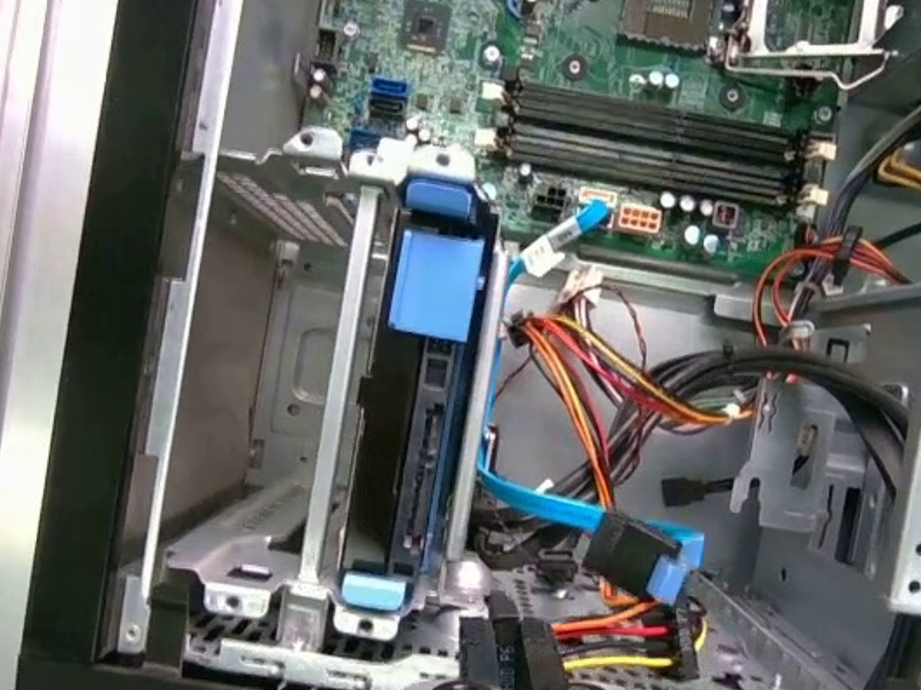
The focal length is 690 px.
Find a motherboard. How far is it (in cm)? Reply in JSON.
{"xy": [574, 70], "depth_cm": 32.2}
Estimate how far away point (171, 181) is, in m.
0.167
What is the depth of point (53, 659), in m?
0.168
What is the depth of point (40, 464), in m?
0.344
